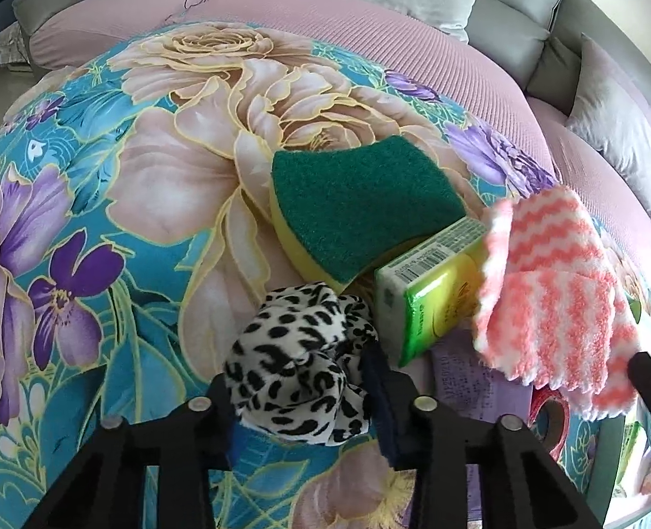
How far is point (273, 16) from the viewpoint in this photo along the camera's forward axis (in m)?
0.340

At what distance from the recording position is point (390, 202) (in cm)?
14.0

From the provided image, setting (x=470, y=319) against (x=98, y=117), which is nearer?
(x=470, y=319)

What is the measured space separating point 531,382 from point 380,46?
43.6cm

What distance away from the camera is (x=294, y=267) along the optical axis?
0.487ft

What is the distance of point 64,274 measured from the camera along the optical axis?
111 mm

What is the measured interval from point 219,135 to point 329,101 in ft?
0.323

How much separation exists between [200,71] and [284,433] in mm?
271

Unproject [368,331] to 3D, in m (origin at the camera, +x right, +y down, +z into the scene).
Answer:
(0.017, 0.026, 0.113)

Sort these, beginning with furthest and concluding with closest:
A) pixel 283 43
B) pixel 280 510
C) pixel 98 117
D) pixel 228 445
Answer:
1. pixel 283 43
2. pixel 98 117
3. pixel 280 510
4. pixel 228 445

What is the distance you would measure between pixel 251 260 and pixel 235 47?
9.91 inches

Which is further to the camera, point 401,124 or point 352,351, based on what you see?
point 401,124

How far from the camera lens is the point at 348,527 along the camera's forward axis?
93mm

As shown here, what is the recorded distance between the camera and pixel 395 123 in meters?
0.228

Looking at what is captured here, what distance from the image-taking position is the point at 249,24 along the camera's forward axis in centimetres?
29.8

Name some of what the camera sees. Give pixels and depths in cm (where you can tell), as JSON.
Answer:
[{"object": "floral blanket", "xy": [116, 210], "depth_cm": 13.4}, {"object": "red tape roll", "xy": [546, 418]}, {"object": "green tissue pack", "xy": [436, 289], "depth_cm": 10.3}, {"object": "green-topped yellow sponge", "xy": [358, 210], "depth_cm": 13.4}, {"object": "black-and-white leopard-print scrunchie", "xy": [296, 350], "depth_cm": 8.2}, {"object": "purple packet", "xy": [471, 374], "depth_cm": 11.3}]

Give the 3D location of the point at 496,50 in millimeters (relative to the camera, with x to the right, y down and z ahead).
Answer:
(492, -606, 575)

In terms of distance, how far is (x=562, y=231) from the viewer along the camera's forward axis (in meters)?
0.136
